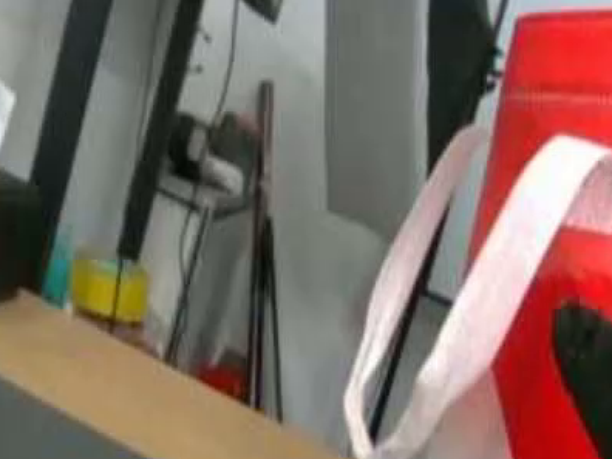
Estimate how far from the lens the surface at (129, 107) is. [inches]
53.2 inches
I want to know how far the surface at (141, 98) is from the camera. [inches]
55.4 inches
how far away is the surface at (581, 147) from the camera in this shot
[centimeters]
26.7 centimeters
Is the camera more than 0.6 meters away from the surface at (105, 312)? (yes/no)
Yes
